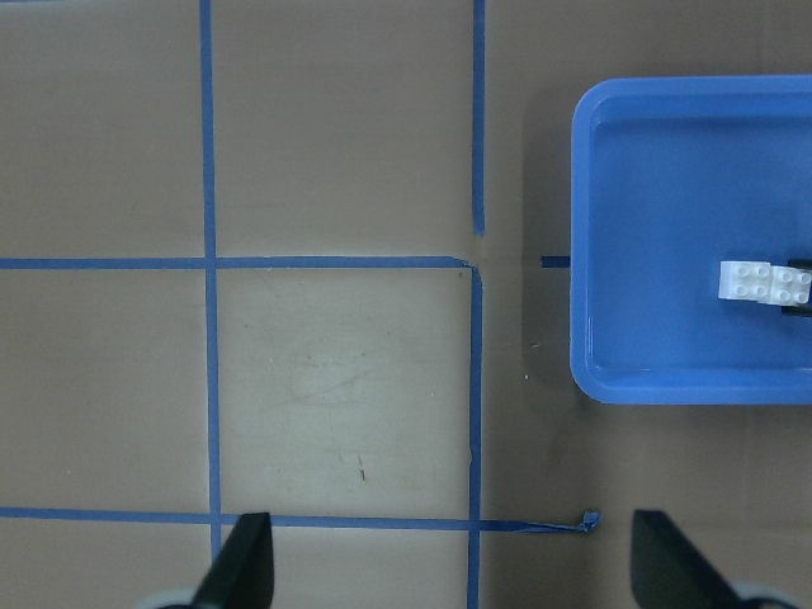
the tray near (687, 386) forward separation from the fingertips along the gripper's pointing direction ... 330 millimetres
the blocks near (761, 281) forward separation from the fingertips along the gripper's pointing direction ... 337 millimetres
Wrist-cam up/down from the gripper axis toward the blocks near (761, 281) ... up
the tray near (687, 386) L/R of the fingertips ... right
